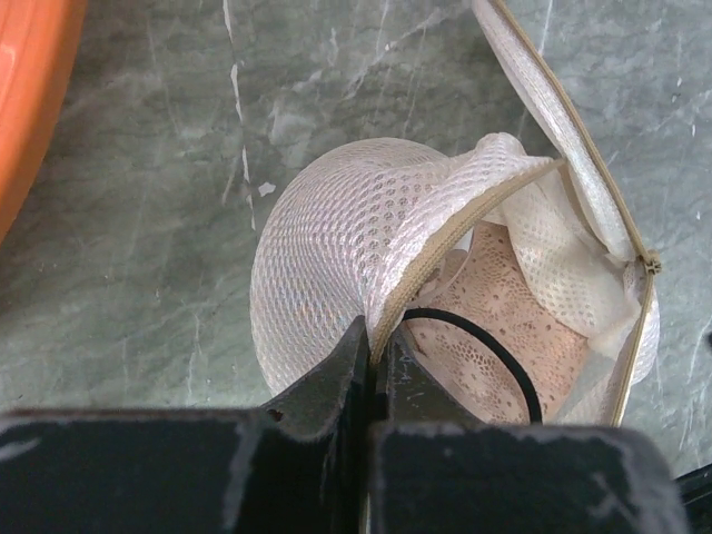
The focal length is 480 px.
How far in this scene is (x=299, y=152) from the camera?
257 millimetres

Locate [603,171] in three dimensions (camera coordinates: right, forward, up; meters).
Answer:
(0.090, 0.166, 0.034)

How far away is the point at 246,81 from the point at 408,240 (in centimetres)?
16.2

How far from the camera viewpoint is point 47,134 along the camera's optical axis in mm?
138

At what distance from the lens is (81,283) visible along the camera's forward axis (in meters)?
0.23

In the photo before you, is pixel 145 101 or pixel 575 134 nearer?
pixel 575 134

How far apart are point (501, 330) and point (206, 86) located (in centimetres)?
18.1

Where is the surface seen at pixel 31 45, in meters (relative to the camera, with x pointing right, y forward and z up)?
(-0.080, 0.126, 0.055)

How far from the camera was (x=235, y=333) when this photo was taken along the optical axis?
9.94 inches

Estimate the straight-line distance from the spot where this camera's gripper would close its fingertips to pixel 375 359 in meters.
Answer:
0.04

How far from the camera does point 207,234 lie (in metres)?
0.24

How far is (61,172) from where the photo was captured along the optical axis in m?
0.23

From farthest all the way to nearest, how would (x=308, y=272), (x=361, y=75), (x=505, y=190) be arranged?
1. (x=361, y=75)
2. (x=308, y=272)
3. (x=505, y=190)

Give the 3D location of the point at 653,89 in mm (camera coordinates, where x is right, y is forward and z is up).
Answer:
(219, 332, 131)

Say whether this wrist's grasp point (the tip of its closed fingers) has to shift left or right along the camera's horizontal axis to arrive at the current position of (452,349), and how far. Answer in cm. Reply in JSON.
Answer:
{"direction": "right", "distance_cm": 2.8}

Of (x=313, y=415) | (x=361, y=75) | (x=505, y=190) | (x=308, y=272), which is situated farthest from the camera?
(x=361, y=75)

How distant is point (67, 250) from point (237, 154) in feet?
0.29

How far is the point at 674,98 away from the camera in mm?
340

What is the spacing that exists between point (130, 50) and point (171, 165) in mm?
54

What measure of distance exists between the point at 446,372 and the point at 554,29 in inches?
9.92

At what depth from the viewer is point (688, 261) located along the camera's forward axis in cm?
35.4

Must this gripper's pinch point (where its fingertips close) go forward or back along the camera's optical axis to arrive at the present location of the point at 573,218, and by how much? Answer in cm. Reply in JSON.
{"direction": "forward", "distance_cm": 3.5}

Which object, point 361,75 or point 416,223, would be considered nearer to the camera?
point 416,223

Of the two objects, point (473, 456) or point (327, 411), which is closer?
point (473, 456)

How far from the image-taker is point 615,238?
17.8 cm

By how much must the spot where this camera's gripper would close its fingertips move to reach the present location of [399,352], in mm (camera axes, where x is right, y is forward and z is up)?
(2, -40, -1)

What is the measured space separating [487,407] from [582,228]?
0.08 meters
